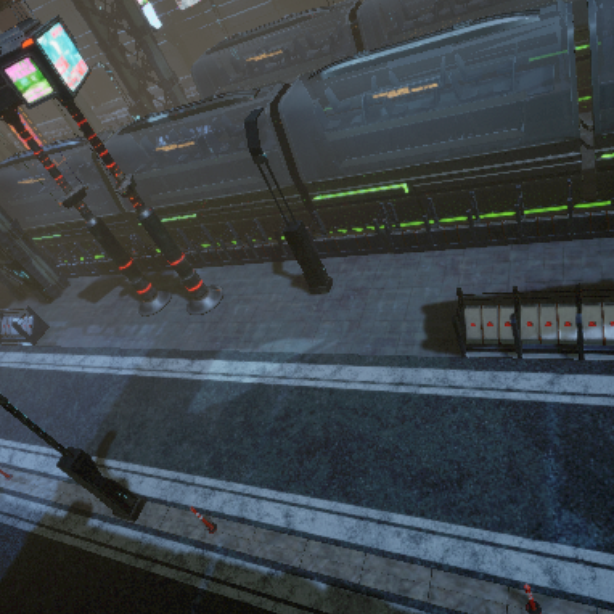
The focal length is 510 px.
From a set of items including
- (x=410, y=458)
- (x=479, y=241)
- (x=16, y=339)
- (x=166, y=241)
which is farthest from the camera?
(x=16, y=339)

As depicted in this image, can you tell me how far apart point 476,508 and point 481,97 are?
10.8m

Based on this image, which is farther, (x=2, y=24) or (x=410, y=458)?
(x=2, y=24)

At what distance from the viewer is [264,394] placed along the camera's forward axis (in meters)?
13.9

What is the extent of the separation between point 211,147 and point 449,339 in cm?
1048

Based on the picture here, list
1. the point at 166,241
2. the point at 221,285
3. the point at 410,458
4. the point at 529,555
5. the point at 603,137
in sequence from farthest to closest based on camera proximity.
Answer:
the point at 221,285 → the point at 166,241 → the point at 603,137 → the point at 410,458 → the point at 529,555

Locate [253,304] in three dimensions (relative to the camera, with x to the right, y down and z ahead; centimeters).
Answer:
(-180, -11, 1679)

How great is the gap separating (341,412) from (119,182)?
906cm

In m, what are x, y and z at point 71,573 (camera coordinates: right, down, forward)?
(-5.54, 6.19, 12.18)

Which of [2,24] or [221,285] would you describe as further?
[2,24]

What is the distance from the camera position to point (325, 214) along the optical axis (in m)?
17.7

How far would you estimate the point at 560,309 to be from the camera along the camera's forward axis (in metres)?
11.4

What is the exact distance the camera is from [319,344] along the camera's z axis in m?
14.4

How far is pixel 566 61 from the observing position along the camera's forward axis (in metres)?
17.9

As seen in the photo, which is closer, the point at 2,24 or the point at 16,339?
the point at 16,339

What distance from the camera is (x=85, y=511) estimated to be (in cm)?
1333

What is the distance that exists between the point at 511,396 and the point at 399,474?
9.59ft

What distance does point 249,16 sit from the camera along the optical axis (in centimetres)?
3743

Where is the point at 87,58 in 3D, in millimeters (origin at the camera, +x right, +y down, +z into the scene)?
(-19971, -22565, 44723)

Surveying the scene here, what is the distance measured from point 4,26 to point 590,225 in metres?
33.9

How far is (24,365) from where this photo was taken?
63.7 feet

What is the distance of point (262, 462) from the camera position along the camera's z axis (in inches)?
487

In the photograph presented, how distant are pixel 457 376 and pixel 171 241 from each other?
31.2 feet
